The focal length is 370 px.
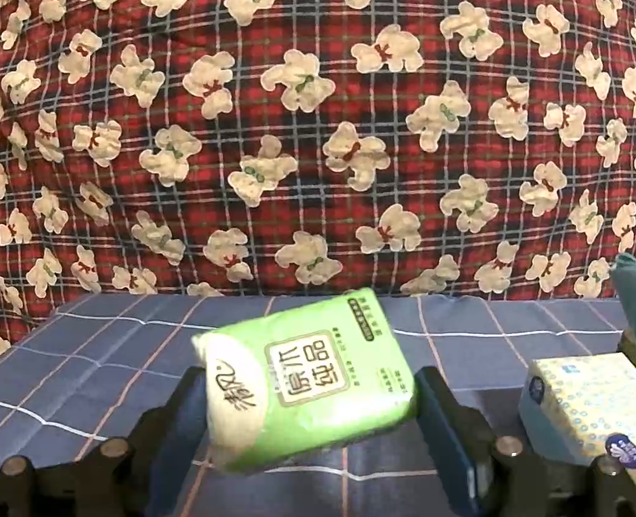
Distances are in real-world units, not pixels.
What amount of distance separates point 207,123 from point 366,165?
18.2 centimetres

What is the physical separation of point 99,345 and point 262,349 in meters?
0.309

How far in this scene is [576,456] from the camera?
14.1 cm

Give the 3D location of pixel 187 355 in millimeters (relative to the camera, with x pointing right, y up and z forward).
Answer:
(-123, -91, 327)

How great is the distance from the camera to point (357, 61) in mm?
356

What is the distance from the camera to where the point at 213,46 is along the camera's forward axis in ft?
1.155

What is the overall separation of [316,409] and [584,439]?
0.513 ft

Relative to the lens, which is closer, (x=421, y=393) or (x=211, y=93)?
(x=421, y=393)

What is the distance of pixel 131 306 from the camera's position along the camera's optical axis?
430mm

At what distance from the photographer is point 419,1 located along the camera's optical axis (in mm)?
331

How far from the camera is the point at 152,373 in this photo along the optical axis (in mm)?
293

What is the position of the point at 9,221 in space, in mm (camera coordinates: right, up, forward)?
(-506, 69, 452)

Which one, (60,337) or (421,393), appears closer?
(421,393)

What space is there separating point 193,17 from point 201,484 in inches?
17.45

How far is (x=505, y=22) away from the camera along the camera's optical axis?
0.331 meters

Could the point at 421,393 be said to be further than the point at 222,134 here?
No

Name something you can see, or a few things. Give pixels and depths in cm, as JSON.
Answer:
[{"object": "green tissue pack", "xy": [323, 349], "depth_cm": 11.6}, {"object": "blue checked tablecloth", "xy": [50, 410], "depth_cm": 22.5}, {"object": "red bear-print quilt", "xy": [323, 76], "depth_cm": 36.0}]

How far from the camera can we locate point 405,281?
452 millimetres
